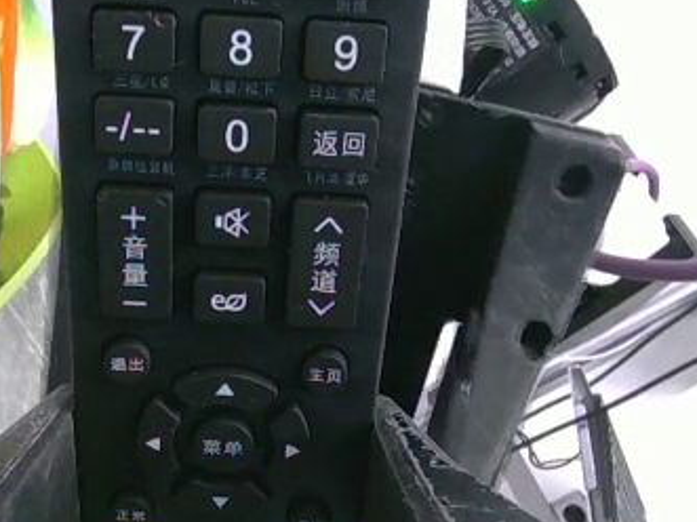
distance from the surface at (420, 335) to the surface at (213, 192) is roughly 99 mm
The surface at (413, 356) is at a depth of 200 mm.
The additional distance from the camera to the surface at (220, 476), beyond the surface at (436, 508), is 33 mm.
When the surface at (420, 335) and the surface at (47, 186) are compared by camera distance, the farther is the surface at (47, 186).
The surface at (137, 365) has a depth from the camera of 117 mm.
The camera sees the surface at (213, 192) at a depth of 110 mm.
